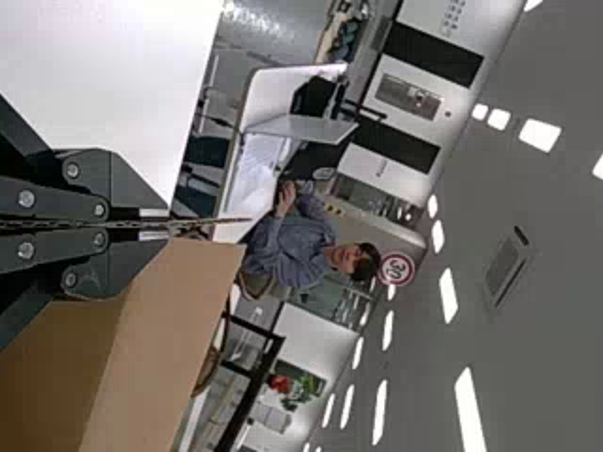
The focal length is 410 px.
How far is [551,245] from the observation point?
334.9 centimetres

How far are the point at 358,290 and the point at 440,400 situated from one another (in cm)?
626.5

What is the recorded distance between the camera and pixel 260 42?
3131 millimetres

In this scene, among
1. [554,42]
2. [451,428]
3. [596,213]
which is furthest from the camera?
[554,42]

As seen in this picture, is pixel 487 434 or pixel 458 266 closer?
pixel 487 434

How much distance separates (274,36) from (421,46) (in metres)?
6.44

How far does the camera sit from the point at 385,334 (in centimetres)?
858.7

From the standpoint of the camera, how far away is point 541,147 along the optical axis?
170.32 inches

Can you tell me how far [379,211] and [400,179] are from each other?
3.114ft

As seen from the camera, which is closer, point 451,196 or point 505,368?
point 505,368

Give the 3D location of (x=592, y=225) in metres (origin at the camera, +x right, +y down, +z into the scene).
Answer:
(2.176, -0.007, 2.869)

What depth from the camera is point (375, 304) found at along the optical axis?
10.59 meters

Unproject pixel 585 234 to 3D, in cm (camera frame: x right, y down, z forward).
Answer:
(215.8, 6.5, 292.5)

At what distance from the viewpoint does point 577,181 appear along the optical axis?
10.897 feet

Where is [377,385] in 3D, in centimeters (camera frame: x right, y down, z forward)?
(141.8, 293.8, 742.4)

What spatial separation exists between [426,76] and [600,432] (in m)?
8.07

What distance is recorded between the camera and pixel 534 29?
656.7 centimetres

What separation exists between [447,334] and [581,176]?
2485 mm

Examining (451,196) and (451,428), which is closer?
(451,428)

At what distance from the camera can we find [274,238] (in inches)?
74.97

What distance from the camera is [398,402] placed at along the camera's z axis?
5781mm

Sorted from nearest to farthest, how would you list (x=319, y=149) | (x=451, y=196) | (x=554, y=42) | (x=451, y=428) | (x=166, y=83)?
1. (x=166, y=83)
2. (x=319, y=149)
3. (x=451, y=428)
4. (x=554, y=42)
5. (x=451, y=196)

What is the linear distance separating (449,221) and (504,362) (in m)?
3.98
